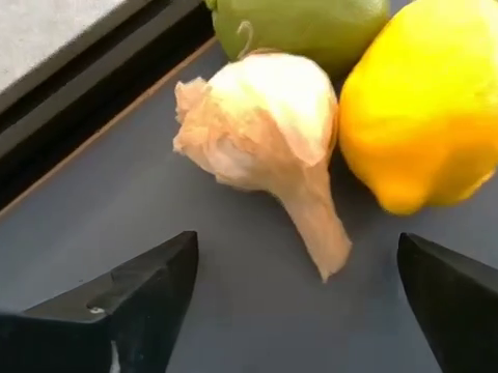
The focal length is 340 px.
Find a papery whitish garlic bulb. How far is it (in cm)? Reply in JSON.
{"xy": [264, 128], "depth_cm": 8.4}
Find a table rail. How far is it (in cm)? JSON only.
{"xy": [49, 136], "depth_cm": 11.1}
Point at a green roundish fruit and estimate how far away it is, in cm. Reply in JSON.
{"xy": [299, 26], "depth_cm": 9.8}
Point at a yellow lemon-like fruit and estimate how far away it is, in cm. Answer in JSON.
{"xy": [434, 98], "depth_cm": 8.0}
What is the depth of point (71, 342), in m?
0.049
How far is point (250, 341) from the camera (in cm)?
10.7
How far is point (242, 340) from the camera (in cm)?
10.7
